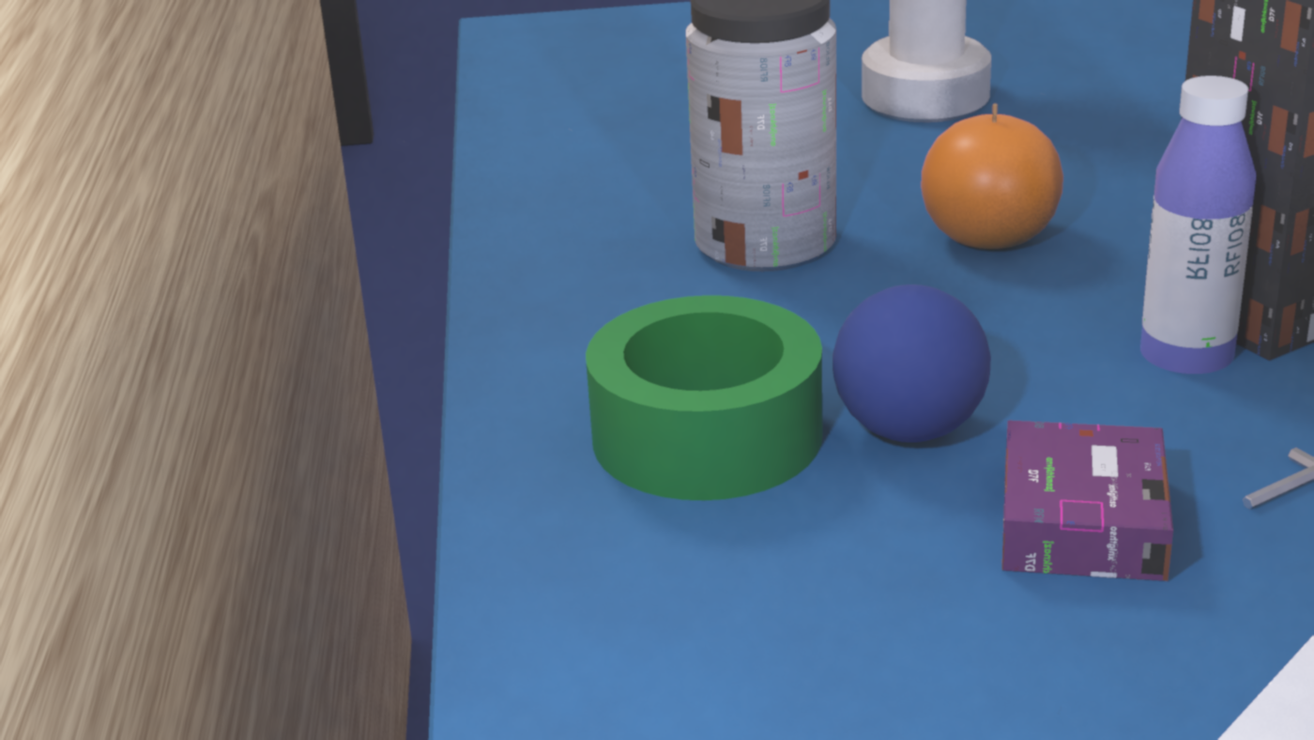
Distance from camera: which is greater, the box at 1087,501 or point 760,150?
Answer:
Point 760,150.
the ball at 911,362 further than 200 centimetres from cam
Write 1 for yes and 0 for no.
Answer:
0
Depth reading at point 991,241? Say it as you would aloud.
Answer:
One hundred four centimetres.
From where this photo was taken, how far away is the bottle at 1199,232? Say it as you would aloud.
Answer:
Eighty-nine centimetres.
